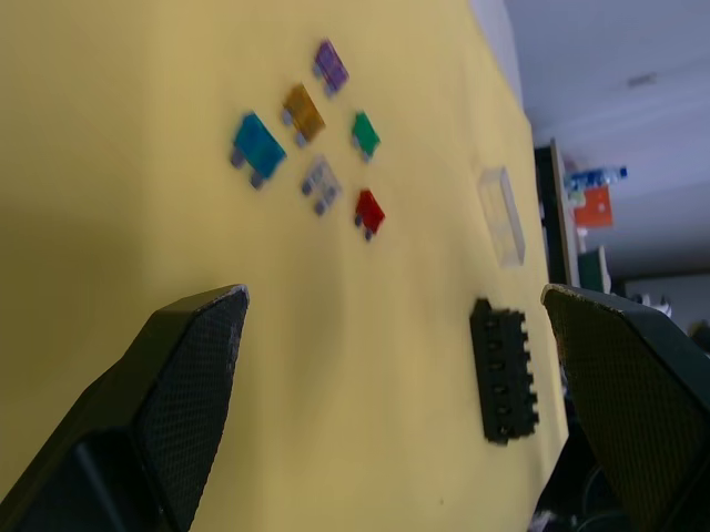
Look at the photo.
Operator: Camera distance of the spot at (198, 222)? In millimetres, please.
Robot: Depth: 121 millimetres.
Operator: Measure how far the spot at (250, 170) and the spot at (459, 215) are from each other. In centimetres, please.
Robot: About 22.7 centimetres, straight-line.
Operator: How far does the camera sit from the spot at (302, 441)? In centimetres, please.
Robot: 14.2 centimetres or so.
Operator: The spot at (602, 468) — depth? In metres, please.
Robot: About 0.077 metres from the camera.
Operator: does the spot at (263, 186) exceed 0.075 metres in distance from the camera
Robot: Yes.
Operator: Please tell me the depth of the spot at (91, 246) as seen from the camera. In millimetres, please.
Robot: Looks like 94 millimetres.
